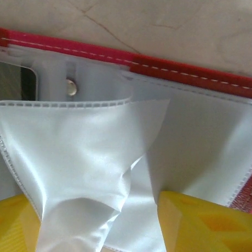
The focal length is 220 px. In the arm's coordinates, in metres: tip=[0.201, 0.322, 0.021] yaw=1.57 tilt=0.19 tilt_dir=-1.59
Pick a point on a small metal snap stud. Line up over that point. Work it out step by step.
Small metal snap stud: at (70, 87)
Spot straight below the gripper: (100, 200)
Gap right in the picture ~ -0.011 m
Gap up in the picture ~ 0.050 m
Picture right, in the arm's axes = (cos(yaw), sin(yaw)) = (cos(1.57), sin(1.57)) = (0.001, 1.000)
Picture up, in the arm's axes = (-sin(yaw), cos(yaw)) = (-1.000, 0.001)
Move = gap right * picture right + gap up * picture up = -0.011 * (0.001, 1.000) + 0.050 * (-1.000, 0.001) = (-0.050, -0.011) m
New position = tip + move = (0.201, 0.322) + (-0.050, -0.011) = (0.151, 0.311) m
Distance to move = sqrt((-0.050)**2 + (-0.011)**2) = 0.051 m
Lined up before the move (within 0.02 m)? 0.051 >= 0.02, so no
